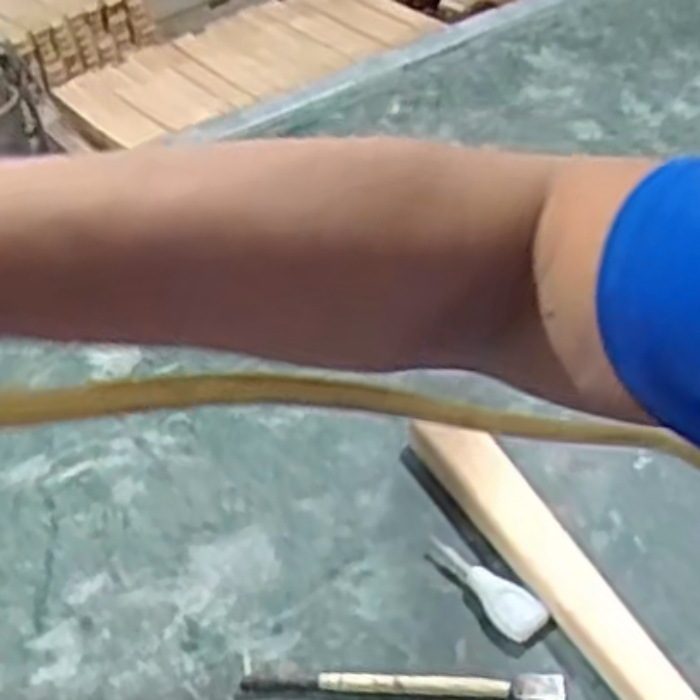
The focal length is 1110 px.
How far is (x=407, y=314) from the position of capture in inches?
12.38

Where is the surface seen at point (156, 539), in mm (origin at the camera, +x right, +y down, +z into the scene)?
(-143, 140, 819)

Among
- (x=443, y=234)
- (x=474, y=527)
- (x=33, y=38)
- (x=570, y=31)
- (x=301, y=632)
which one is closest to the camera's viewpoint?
(x=443, y=234)

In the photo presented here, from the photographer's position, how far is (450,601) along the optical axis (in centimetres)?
77.0

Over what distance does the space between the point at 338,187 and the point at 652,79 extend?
1.16 metres

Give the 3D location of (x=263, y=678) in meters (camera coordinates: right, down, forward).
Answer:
(-0.056, 0.214, 0.718)

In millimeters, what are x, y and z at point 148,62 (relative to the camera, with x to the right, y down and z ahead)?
(-372, -530, 2063)

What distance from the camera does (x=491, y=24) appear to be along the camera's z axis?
56.21 inches

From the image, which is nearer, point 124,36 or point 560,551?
point 560,551

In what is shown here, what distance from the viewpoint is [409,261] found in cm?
30.6

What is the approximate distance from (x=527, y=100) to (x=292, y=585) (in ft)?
2.45

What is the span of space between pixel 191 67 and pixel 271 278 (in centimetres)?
184.6

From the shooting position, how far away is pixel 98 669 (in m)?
0.73

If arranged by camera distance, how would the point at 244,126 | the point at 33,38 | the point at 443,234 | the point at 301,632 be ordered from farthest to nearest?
the point at 33,38, the point at 244,126, the point at 301,632, the point at 443,234

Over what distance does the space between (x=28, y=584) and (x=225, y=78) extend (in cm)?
140.1

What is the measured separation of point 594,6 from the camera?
1.50 metres

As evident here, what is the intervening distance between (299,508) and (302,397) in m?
0.50

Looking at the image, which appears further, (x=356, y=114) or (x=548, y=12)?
(x=548, y=12)

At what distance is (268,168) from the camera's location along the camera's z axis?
286 mm

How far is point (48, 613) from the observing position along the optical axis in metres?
0.77

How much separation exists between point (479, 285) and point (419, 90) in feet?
3.36

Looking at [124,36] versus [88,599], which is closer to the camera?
[88,599]

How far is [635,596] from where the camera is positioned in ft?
2.55
